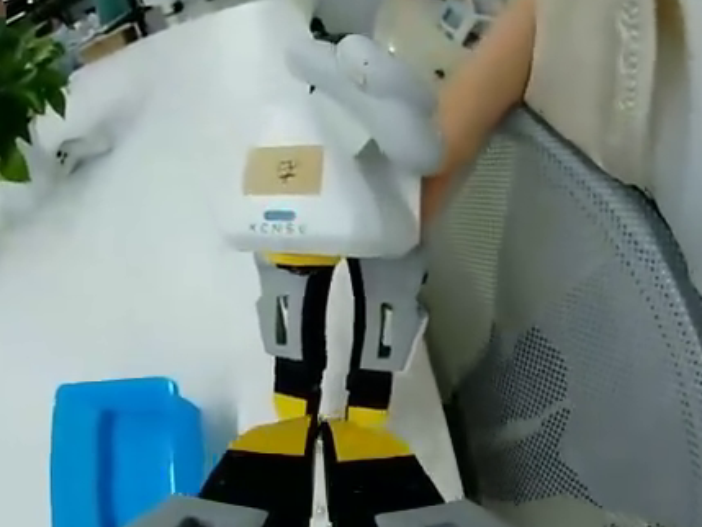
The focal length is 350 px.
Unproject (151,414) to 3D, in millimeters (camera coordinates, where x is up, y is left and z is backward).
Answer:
(-125, 158, -226)

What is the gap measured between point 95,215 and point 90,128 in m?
0.369

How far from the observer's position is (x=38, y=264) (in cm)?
33.7

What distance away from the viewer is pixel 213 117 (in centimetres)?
49.4

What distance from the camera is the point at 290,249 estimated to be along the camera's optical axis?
0.330 ft

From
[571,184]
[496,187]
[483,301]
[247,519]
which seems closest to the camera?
[247,519]

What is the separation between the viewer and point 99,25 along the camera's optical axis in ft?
3.060

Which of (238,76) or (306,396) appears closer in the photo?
(306,396)

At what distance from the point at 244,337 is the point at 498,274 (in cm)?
21.0

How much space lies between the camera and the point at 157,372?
0.253m

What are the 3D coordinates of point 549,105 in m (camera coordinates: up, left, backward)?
(0.097, -0.127, -0.175)

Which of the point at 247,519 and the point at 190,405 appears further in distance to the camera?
the point at 190,405

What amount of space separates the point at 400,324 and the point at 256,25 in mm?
1072

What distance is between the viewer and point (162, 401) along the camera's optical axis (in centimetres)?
21.2

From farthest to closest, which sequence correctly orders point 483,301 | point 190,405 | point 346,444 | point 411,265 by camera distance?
point 483,301 > point 190,405 > point 411,265 > point 346,444

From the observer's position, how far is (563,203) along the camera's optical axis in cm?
19.0

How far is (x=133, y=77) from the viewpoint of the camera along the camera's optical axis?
72.4 centimetres

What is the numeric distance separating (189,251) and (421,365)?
25.1cm

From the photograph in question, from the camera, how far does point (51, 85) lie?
1.169 ft

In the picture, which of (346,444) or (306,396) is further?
(306,396)

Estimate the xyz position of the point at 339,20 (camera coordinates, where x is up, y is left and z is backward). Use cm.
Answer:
(80.5, 2.3, -94.1)

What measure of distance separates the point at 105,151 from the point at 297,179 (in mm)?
600

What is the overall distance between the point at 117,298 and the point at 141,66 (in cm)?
88.6
